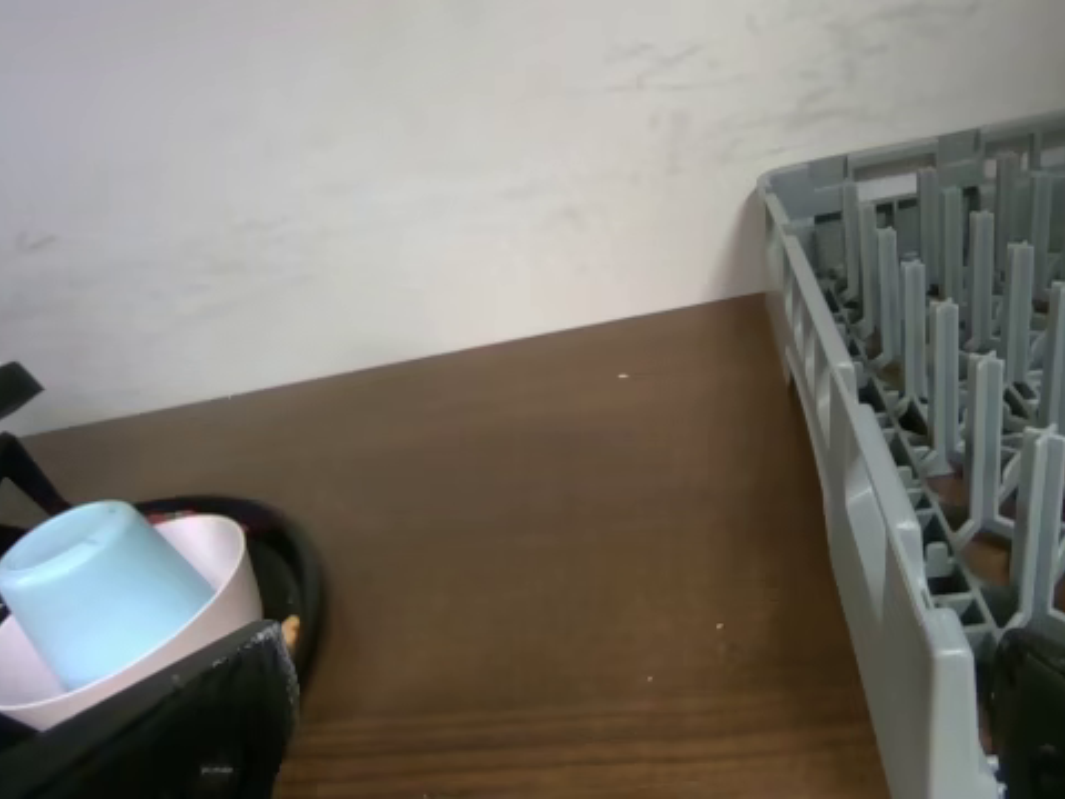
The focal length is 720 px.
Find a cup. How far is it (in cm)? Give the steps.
Location: (100, 589)
Endpoints: (55, 517), (145, 651)
Size in pixels = √((145 − 55)² + (651 − 517)²) = 161 px
Real size ≈ 7.6 cm
Distance = focal length × real size / size in pixels = 720 × 7.6 / 161 = 34.0 cm
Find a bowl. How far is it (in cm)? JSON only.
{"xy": [18, 689], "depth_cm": 31.3}
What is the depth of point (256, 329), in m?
0.640
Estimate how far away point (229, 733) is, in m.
0.080
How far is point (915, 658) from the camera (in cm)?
18.8
